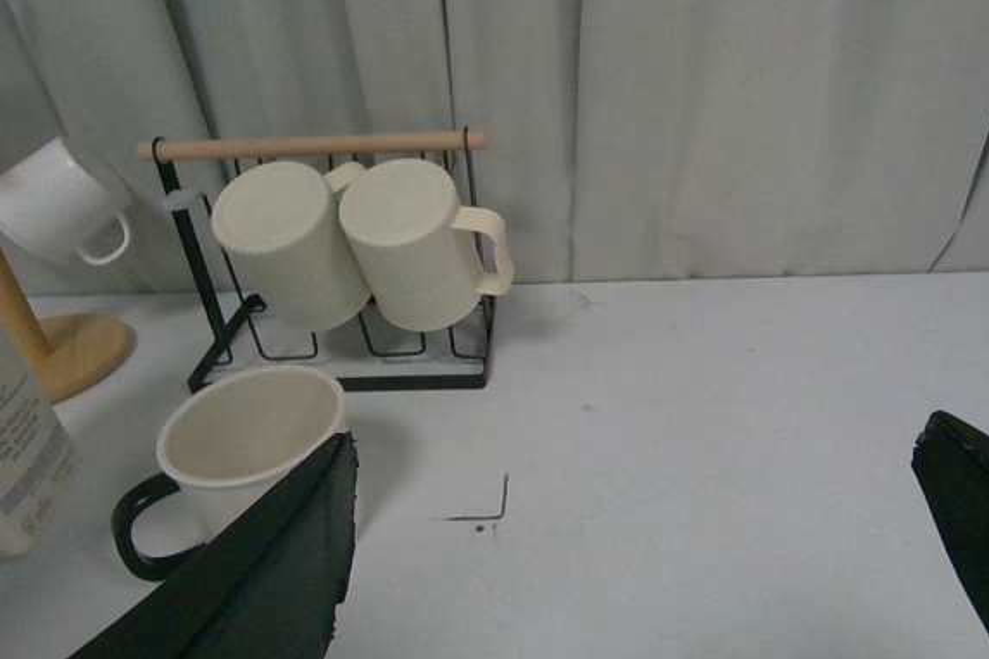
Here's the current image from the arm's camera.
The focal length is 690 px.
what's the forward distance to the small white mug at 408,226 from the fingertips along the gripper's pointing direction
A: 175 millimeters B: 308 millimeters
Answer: B
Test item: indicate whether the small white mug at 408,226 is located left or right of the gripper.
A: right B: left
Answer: B
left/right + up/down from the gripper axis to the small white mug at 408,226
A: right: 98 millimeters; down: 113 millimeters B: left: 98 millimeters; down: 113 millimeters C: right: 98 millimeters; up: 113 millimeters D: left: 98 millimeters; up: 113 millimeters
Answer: B
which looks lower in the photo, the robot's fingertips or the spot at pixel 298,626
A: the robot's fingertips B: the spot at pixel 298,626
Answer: B
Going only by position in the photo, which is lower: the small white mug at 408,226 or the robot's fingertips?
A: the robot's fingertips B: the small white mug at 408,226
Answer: A
